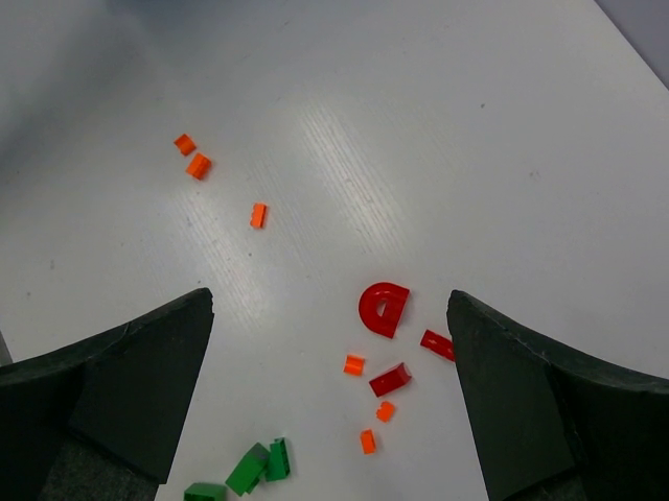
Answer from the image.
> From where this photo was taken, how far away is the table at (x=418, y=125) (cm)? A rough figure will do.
About 40 cm.
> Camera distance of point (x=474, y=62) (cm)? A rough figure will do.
About 40 cm.
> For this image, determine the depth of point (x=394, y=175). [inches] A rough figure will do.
About 16 in.
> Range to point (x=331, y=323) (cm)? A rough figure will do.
About 39 cm.
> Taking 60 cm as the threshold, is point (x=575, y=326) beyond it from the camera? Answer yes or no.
No.
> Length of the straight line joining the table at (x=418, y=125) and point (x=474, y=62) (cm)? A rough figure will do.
About 8 cm.
